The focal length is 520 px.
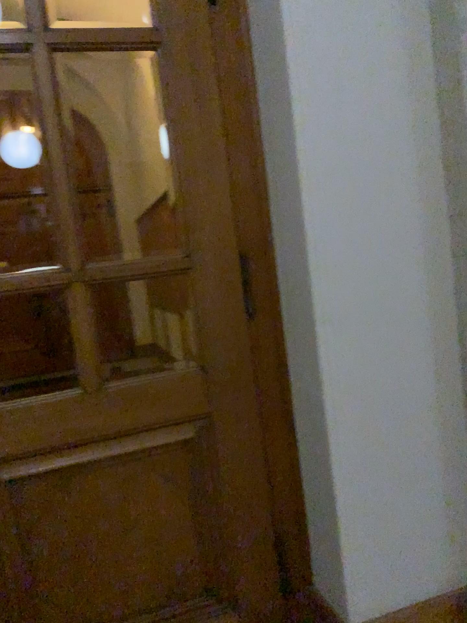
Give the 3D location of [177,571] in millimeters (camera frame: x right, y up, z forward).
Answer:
(-181, -883, 1723)

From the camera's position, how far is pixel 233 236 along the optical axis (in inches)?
68.4

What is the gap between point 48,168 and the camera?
1543 millimetres

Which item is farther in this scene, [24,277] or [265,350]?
[265,350]

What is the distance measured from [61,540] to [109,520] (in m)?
0.15

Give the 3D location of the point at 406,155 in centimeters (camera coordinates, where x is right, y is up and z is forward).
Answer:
(54, 47, 163)

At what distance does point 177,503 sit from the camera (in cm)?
171

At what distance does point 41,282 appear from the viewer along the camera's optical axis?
5.03 ft

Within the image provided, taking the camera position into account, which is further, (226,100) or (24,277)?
(226,100)

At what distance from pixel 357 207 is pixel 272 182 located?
10.8 inches

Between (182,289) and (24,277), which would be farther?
(182,289)

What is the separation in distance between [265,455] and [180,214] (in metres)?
0.87

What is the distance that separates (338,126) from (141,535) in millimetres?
1418

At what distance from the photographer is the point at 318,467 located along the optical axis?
1648mm

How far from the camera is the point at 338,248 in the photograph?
5.15 ft

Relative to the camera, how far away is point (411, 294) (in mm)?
1661

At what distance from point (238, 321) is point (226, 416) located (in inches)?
12.6

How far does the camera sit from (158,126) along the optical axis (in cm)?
165

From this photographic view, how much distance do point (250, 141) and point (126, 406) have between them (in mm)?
946

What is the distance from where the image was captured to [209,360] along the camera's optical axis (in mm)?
1718

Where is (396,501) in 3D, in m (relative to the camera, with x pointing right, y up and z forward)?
(0.53, -0.63, 1.68)
